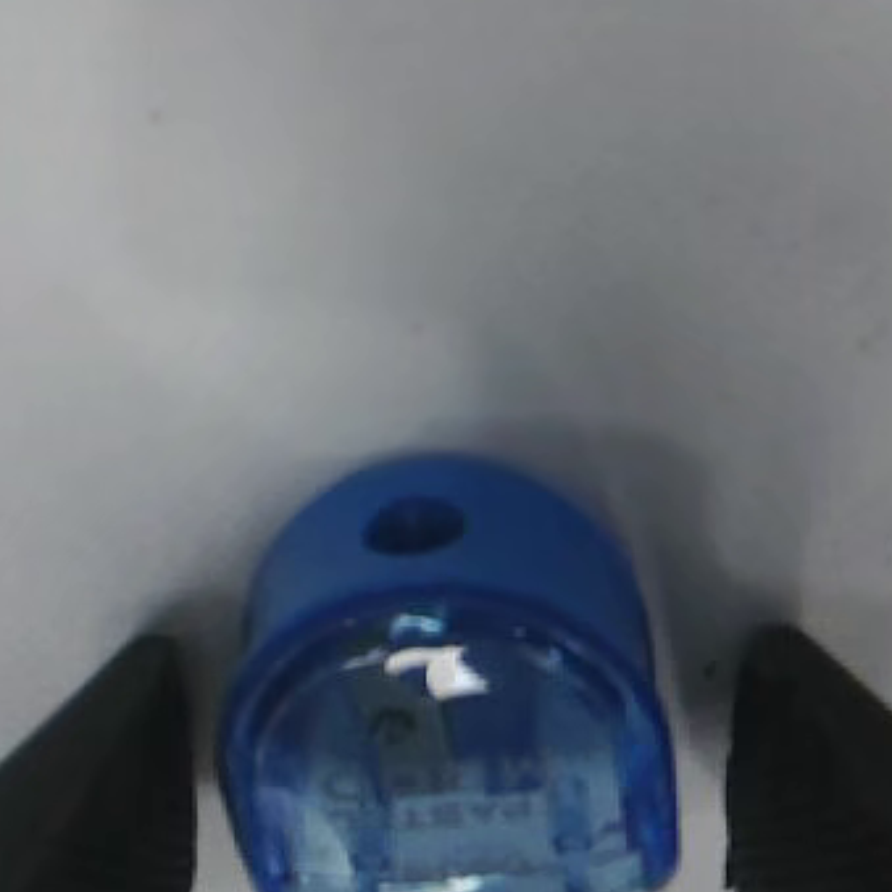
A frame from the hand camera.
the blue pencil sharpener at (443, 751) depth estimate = 101 millimeters
